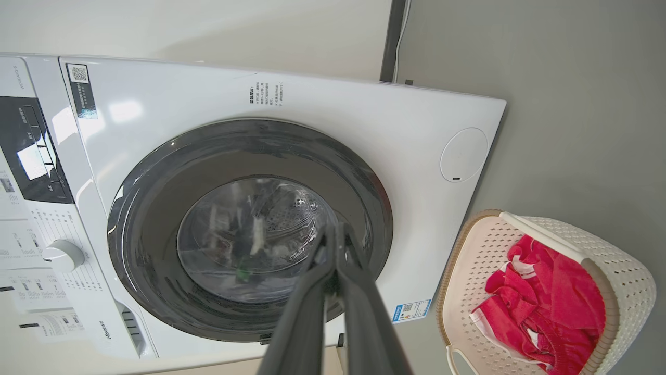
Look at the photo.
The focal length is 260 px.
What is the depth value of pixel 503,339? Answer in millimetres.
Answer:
Maybe 426 mm.
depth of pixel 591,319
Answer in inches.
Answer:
Around 11.1 in.
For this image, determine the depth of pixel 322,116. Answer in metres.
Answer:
About 0.386 m.
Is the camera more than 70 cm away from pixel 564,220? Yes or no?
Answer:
No
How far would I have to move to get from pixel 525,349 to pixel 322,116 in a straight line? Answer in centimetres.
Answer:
Roughly 47.9 cm.
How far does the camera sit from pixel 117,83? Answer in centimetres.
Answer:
I'd say 31.0 cm.
